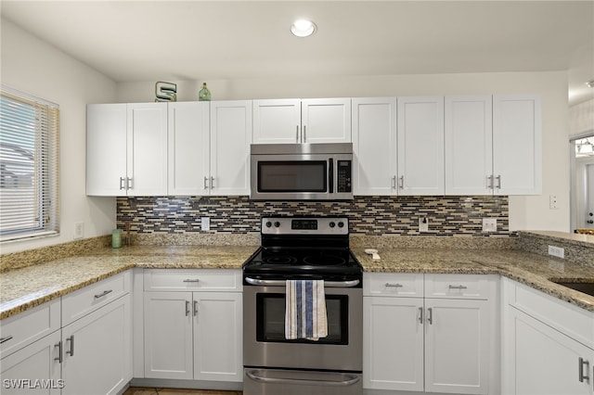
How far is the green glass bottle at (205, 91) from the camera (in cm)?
240.2
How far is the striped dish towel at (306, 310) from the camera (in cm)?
182.5
